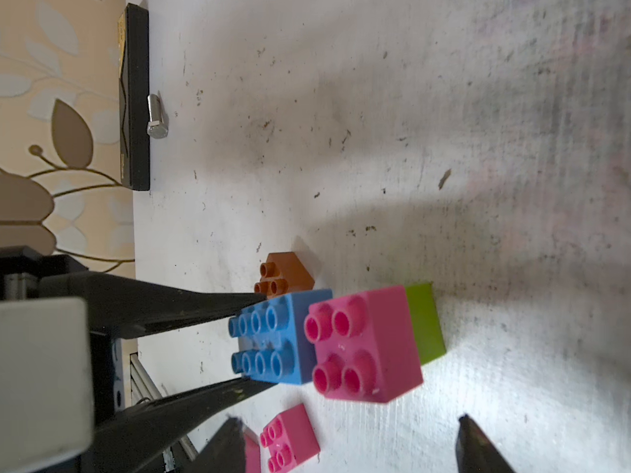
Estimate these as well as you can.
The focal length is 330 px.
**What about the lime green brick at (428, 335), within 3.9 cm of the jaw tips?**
No.

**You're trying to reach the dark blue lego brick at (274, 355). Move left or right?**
left

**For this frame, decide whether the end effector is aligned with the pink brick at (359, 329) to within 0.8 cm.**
No.

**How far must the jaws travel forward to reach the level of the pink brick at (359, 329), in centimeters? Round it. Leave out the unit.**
2

